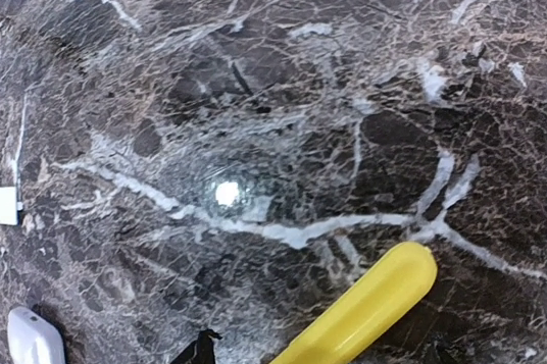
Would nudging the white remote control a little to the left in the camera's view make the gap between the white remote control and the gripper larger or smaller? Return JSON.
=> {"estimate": "larger"}
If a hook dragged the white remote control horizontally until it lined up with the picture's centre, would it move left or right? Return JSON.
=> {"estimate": "right"}
